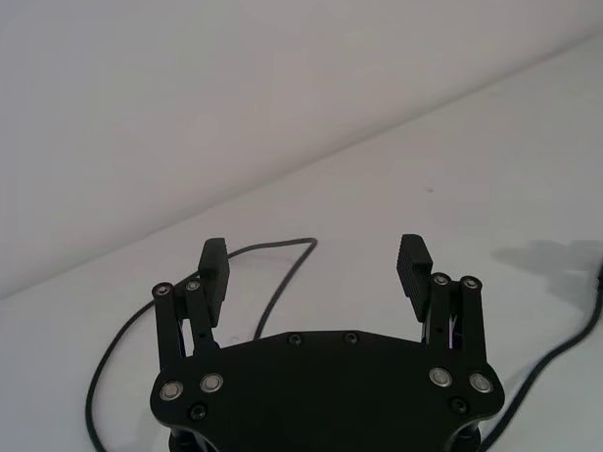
**Question:** From where this photo was taken, how far away is the spot at pixel x=271, y=310?
**Answer:** 14.2 in

**Question:** Which is nearer to the camera, would you say: the spot at pixel x=364, y=20 or the spot at pixel x=95, y=117?
**Answer:** the spot at pixel x=95, y=117

**Question:** Camera-to-spot at pixel x=20, y=110 range?
**Answer:** 14.6 in

**Question:** the spot at pixel x=546, y=308 further from lens than the spot at pixel x=547, y=200
Write 1 for yes and 0 for no.
**Answer:** 0

